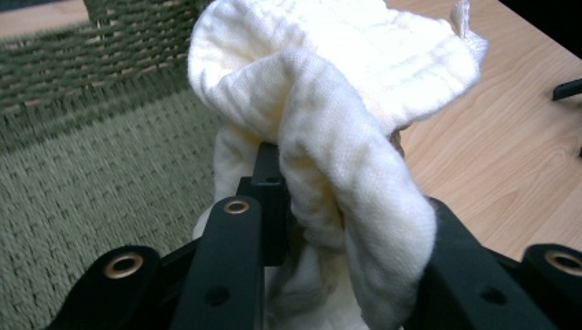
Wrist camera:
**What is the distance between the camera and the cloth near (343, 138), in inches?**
The cloth near (343, 138) sits about 2.7 inches away.

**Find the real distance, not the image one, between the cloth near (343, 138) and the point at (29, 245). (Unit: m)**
Just about 0.258 meters.

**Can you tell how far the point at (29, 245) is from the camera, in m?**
The depth is 0.215 meters.

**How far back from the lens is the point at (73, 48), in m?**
Around 0.252 meters.

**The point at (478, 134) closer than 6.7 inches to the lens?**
No.

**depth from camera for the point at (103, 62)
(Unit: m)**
About 0.277 meters from the camera.

